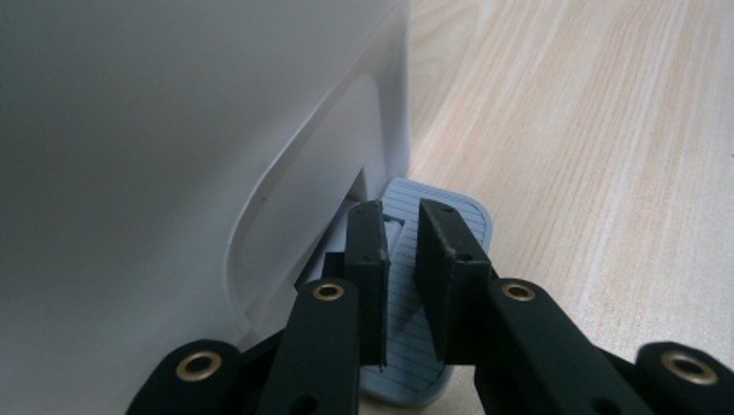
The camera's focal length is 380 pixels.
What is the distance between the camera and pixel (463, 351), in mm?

Depth: 74 millimeters.

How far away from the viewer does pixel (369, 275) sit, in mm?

Maybe 73 millimeters.

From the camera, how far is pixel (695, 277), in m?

About 0.109 meters from the camera.

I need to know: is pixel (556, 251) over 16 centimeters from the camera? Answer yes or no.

no

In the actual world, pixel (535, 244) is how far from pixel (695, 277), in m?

approx 0.044 meters

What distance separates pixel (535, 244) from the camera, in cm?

About 12.4 centimeters from the camera.

